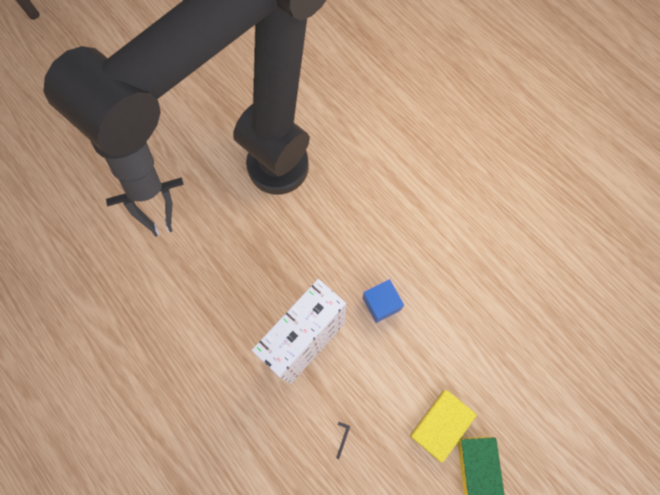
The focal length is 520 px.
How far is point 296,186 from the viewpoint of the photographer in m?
1.149

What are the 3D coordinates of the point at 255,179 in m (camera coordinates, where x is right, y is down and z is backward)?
(-0.163, -0.148, -1.136)

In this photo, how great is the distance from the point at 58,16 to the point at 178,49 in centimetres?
84.3

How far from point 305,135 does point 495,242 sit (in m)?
0.464

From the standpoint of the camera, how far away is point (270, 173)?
1.126 meters

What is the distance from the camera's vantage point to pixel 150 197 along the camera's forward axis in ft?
2.803

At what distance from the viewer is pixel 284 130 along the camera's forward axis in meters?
0.987

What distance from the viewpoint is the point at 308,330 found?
0.852 m

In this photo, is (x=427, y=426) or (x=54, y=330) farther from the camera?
(x=54, y=330)

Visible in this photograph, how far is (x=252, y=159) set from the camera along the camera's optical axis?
1151mm

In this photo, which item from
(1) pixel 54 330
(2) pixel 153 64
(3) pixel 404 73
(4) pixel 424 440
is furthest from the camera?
(3) pixel 404 73

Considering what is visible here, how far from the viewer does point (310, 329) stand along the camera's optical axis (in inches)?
33.55

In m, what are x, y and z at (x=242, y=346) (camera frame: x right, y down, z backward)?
(-0.177, 0.202, -1.062)

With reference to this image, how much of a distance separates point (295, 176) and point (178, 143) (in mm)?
295

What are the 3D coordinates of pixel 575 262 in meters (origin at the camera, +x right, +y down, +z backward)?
(0.520, 0.032, -1.106)

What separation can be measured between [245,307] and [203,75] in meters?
0.581

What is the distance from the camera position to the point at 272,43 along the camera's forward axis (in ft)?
2.635

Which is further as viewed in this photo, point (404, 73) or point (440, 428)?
point (404, 73)

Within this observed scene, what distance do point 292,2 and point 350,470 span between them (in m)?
0.810

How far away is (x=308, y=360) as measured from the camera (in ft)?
3.282

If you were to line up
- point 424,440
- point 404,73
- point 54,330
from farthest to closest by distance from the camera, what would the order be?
1. point 404,73
2. point 54,330
3. point 424,440

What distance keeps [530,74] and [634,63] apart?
0.256 m

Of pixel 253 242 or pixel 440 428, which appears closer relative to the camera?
pixel 440 428
